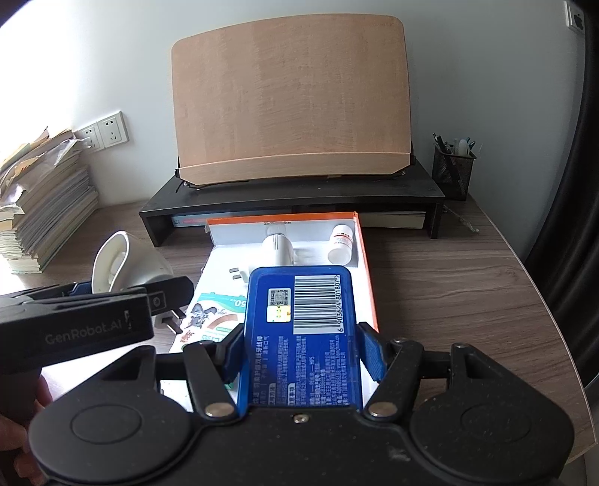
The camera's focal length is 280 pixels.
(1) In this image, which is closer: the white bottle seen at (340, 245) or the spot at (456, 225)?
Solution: Should be the white bottle seen at (340, 245).
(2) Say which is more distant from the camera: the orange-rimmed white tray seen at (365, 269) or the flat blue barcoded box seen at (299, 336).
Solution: The orange-rimmed white tray is the farther one.
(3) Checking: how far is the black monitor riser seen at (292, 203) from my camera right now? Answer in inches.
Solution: 15.3 in or so.
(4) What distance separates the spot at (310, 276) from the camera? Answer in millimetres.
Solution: Roughly 139 mm.
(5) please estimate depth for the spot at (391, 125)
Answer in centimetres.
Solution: Looks like 37.8 cm.
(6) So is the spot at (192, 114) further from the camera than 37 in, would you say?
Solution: no
